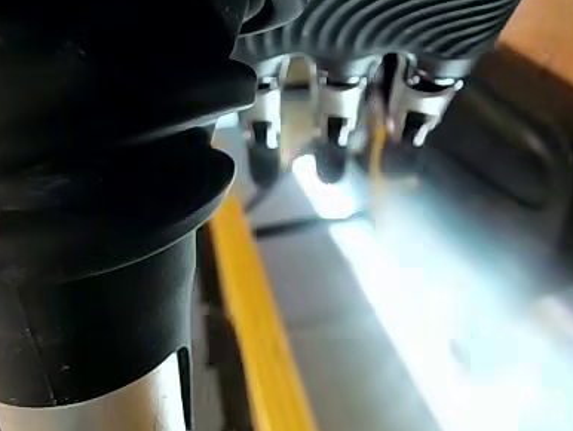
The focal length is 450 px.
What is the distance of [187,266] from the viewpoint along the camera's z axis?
75 mm

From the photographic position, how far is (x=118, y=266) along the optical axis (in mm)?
60

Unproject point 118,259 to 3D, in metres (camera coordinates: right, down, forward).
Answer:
(-0.022, 0.006, 0.058)

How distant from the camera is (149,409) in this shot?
0.08m

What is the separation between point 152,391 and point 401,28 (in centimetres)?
9.0

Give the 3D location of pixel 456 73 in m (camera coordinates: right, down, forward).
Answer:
(0.049, -0.041, 0.134)

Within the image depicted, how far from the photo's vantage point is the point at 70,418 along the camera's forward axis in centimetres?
7.4

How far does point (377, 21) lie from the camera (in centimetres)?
9.6

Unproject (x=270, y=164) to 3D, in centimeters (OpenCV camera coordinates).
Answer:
(-0.7, -2.2, 19.1)

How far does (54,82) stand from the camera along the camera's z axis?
0.05m

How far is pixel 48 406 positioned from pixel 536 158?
0.944ft

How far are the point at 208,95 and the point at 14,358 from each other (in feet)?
0.16

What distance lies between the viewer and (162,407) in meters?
0.08

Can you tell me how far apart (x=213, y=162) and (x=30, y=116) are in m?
0.03

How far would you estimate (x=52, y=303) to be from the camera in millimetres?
61

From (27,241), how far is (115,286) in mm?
15

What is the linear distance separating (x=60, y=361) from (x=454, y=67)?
0.391 ft

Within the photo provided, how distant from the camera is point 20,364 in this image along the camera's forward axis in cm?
6.7
